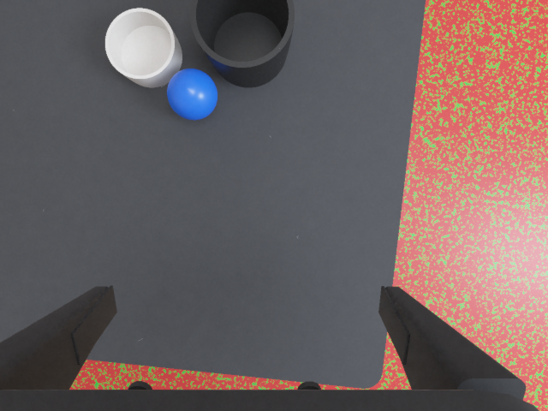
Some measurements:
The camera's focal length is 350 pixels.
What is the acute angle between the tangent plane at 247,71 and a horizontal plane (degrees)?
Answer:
89°
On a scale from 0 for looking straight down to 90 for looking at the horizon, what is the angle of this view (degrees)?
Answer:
2°
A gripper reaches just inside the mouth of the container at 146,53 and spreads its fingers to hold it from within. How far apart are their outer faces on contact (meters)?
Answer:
0.050 m
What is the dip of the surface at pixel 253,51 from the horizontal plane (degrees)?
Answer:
0°
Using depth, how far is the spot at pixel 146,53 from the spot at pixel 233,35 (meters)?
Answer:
0.075 m
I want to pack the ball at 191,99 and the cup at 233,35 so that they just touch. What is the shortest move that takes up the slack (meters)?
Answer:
0.008 m
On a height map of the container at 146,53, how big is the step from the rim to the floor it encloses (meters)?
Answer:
0.022 m
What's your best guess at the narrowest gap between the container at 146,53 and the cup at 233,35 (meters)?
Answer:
0.021 m
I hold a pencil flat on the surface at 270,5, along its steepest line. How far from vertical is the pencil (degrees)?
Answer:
4°
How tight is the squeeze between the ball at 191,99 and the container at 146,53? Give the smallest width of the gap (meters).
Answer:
0.008 m
